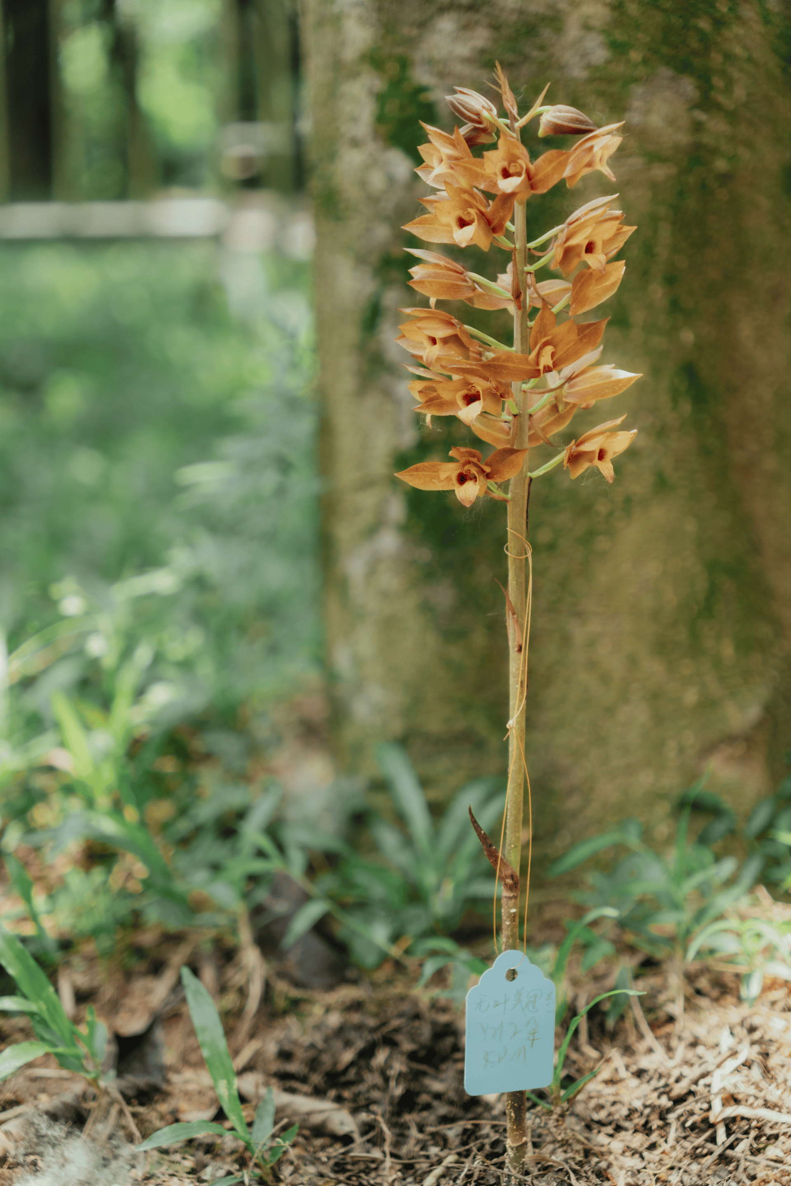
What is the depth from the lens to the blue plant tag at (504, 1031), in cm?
62.4
